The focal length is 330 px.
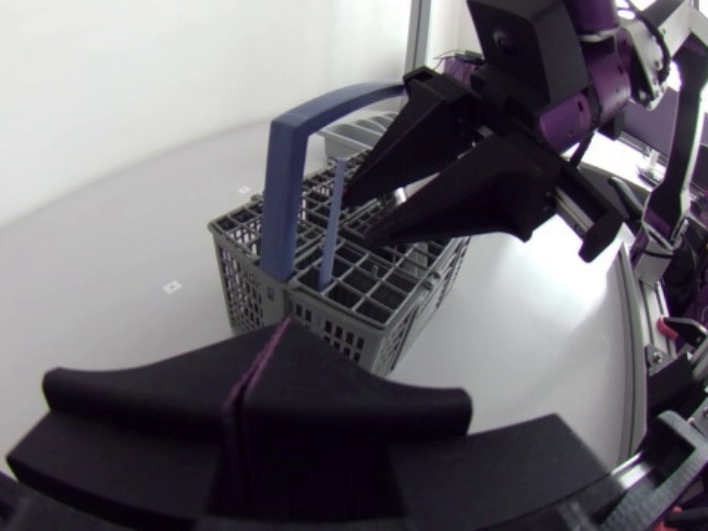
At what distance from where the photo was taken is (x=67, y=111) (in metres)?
0.38

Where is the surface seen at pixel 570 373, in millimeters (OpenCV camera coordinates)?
(239, 120, 296)

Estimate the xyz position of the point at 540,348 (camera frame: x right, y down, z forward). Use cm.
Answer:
(20.9, 9.4, 32.2)

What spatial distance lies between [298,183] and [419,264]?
10.0 cm

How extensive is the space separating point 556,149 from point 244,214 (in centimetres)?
21.1

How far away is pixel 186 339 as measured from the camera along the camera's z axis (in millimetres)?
278

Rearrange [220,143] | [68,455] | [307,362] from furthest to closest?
[220,143], [307,362], [68,455]

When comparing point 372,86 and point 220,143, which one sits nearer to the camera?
point 372,86

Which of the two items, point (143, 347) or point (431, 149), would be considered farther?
point (143, 347)

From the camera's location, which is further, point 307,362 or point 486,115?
point 486,115

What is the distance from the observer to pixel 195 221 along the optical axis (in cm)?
42.3

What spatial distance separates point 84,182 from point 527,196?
0.69m

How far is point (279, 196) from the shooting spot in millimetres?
157

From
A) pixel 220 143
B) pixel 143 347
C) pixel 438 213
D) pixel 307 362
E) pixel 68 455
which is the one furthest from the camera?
pixel 220 143

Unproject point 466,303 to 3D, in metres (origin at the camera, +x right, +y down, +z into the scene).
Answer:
(0.129, 0.044, 0.366)

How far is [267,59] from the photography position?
28.59 inches

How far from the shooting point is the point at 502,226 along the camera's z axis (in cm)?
15.5

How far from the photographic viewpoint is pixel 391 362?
248mm

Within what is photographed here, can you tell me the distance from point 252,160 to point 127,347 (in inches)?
17.82

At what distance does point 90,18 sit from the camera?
0.32 metres

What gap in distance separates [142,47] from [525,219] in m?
0.69

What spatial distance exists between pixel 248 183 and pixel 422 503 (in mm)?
549

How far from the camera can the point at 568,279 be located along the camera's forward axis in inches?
16.72
